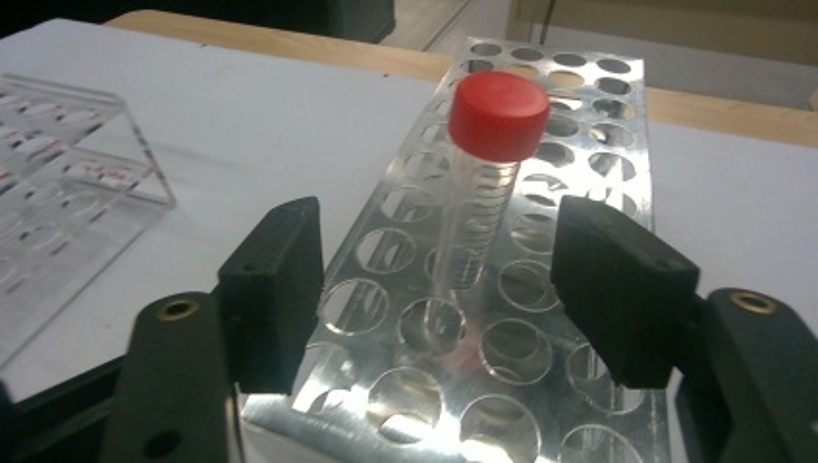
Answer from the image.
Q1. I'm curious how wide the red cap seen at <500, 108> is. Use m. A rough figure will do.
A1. Probably around 0.02 m.

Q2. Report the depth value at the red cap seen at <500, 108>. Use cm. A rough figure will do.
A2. Its depth is about 9 cm.

